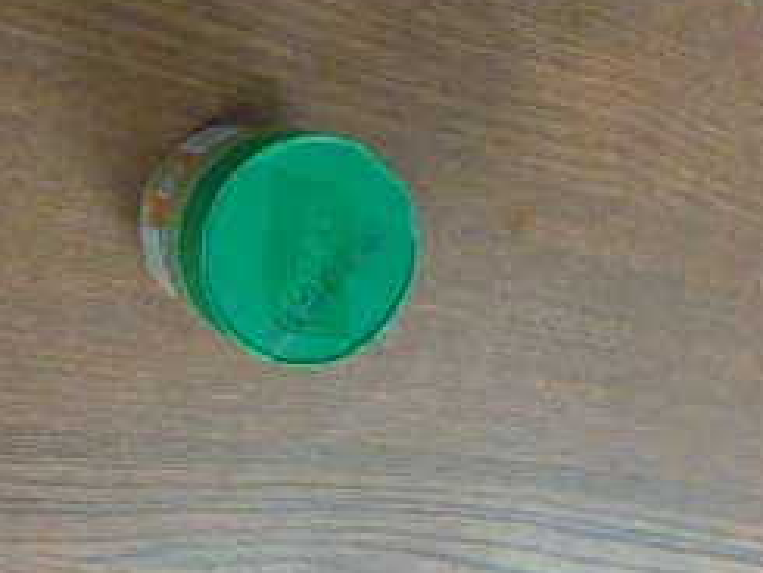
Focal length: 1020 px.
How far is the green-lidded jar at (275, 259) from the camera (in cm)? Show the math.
Physical span ≈ 6.2 cm
Endpoints: (262, 357), (294, 132)
Apparent span = √((294 - 262)² + (357 - 132)²) = 227 px
Depth = focal length × physical span / apparent span = 1020 × 6.2 / 227 = 27.9 cm
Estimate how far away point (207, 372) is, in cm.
35.8
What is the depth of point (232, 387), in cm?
36.2
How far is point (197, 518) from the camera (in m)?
0.36
